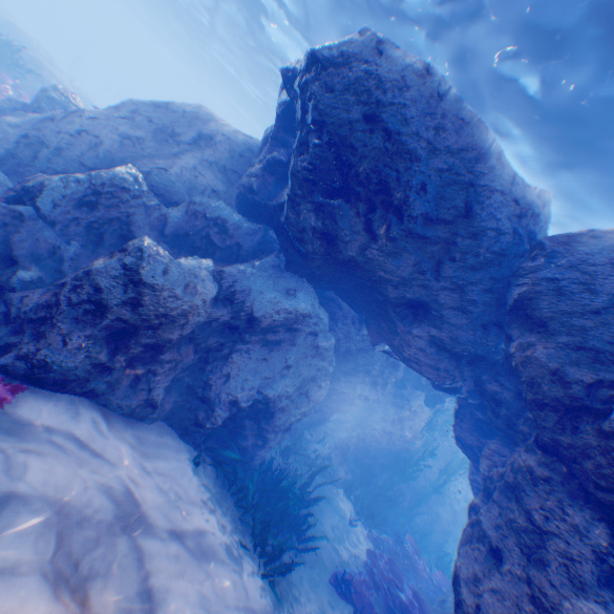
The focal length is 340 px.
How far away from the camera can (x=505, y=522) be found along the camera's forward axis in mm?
4976

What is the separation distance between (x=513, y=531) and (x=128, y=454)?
215 inches

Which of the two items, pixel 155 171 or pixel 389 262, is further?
pixel 155 171

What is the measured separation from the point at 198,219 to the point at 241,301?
2.00 metres

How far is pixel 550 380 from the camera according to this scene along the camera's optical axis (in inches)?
179

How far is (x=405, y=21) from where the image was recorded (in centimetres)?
1066

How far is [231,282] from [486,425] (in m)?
6.39

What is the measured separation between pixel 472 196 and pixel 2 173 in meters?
9.01

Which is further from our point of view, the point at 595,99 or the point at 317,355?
the point at 595,99

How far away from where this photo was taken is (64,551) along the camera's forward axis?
3.02 metres

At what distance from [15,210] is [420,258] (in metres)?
6.38

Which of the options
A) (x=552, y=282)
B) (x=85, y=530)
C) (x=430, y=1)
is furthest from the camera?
(x=430, y=1)

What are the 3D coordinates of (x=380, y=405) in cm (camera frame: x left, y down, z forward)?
(-271, 363, 1253)

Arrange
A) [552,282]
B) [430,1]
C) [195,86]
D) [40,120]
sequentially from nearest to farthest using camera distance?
[552,282] < [40,120] < [430,1] < [195,86]

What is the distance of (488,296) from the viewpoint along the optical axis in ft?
19.3

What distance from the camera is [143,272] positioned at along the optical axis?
4.57 m

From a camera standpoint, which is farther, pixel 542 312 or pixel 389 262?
pixel 389 262

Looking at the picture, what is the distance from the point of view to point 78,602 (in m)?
2.82

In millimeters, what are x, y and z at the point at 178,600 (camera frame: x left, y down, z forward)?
(1360, 3112, 3601)

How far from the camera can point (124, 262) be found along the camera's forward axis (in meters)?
4.52

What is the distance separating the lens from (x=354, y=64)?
498cm

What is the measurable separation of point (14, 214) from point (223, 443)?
5621 millimetres

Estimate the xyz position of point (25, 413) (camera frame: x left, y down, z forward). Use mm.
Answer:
(3258, 1223, 3865)
